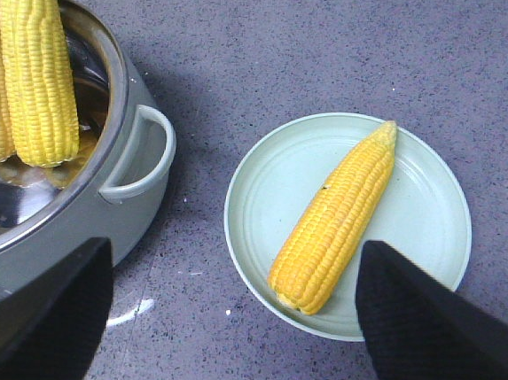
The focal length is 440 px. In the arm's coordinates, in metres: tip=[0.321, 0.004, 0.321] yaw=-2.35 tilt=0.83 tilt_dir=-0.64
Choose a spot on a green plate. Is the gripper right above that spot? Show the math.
Green plate: at (422, 217)
Spot straight below the gripper: (280, 342)
Gap right in the picture ~ 0.121 m
Gap up in the picture ~ 0.097 m
Picture right, in the arm's axes = (cos(yaw), sin(yaw)) = (cos(-2.35), sin(-2.35)) = (-0.703, -0.711)
Picture up, in the arm's axes = (-sin(yaw), cos(yaw)) = (0.711, -0.703)
Move = gap right * picture right + gap up * picture up = 0.121 * (-0.703, -0.711) + 0.097 * (0.711, -0.703) = (-0.016, -0.154) m
New position = tip + move = (0.321, 0.004) + (-0.016, -0.154) = (0.305, -0.150) m
Length of the move = sqrt((-0.016)**2 + (-0.154)**2) = 0.155 m
Lined up (within 0.02 m)? 0.155 >= 0.02, so no
